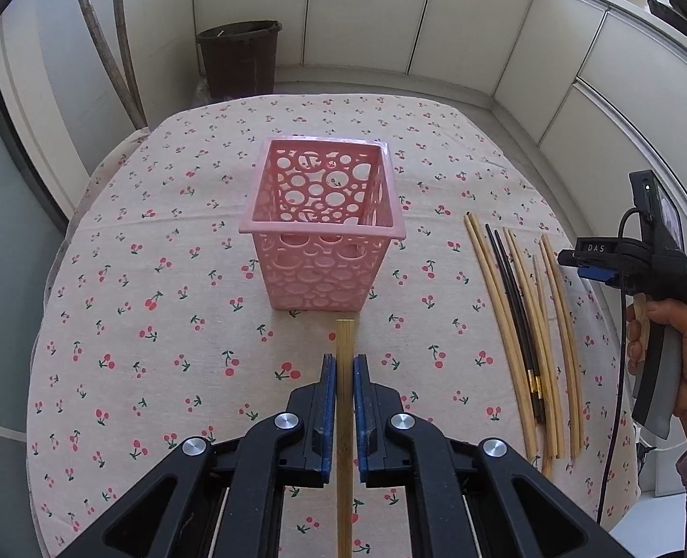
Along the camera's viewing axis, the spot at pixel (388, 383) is 7.8in out.
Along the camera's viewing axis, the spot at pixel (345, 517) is 4.1in out.
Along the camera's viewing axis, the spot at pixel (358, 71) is 37.4in out.
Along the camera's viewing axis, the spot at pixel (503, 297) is 9.5in out.
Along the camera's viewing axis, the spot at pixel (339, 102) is 14.9in out.
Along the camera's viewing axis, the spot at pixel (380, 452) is 2.7in out.
